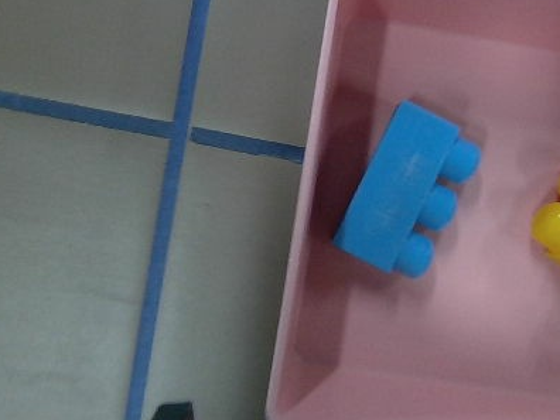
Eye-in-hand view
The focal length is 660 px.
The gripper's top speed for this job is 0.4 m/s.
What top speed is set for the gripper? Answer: 0.4 m/s
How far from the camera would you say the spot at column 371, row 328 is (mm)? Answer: 425 mm
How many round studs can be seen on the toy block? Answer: Three round studs can be seen on the block.
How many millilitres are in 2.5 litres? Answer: 2500 millilitres
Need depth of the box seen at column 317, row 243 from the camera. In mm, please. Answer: 419 mm
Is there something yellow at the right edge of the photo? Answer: Yes, partly in view.
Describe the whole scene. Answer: A pink container holds a blue toy block lying on its side, and a yellow object is partly visible at the right edge. The container sits on a pale surface marked with crossing blue lines.
